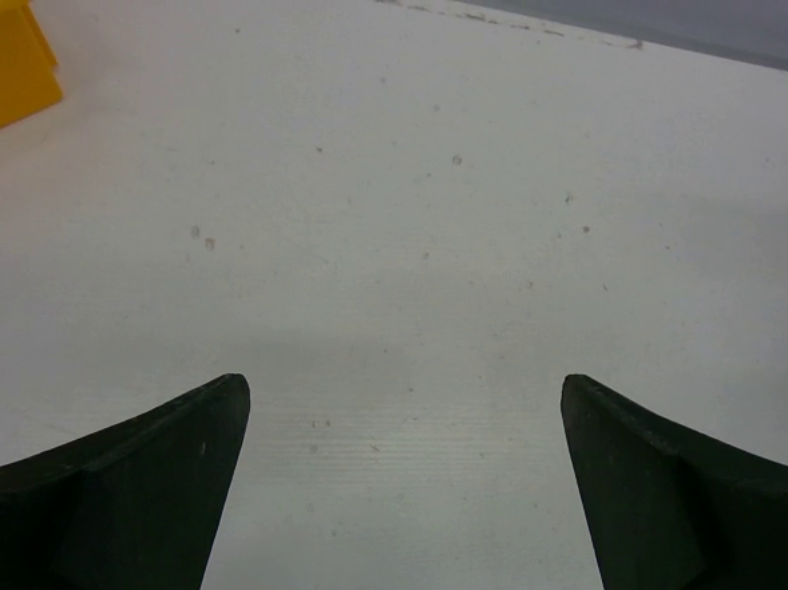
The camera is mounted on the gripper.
<question>How far left or right of the fingertips is the yellow bin at column 26, row 87, in cm? Format: JSON Count left as positive.</question>
<answer>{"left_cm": 22.2}</answer>
<question>Determine if the end effector, advanced 30 cm along its pointing direction, would still be short of the yellow bin at column 26, row 87. Format: JSON</question>
<answer>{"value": false}</answer>
